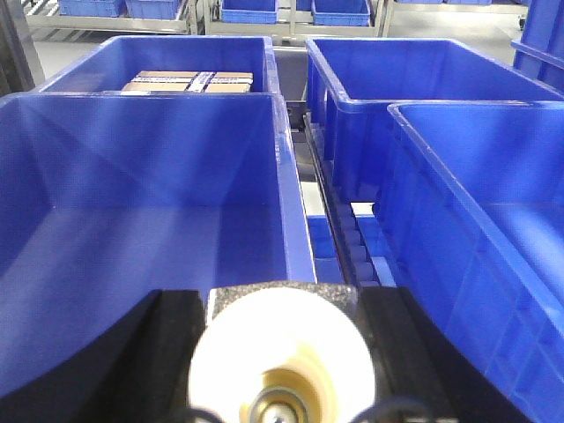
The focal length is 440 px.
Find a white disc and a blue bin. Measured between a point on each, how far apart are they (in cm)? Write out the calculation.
White disc: pixel (275, 330), depth ≈ 10.0 cm
Blue bin: pixel (120, 57), depth ≈ 92.7 cm
Offset across the image ≈ 44.7 cm
Depth offset = 92.7 - 10.0 = 82.7 cm
Total distance = √(offset across the image² + depth offset²) = √(44.7² + 82.7²) = 94.0 cm
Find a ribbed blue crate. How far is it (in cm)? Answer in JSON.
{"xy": [132, 194], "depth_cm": 63.0}
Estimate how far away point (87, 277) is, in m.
0.513
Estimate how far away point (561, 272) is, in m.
0.546
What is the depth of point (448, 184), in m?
0.404
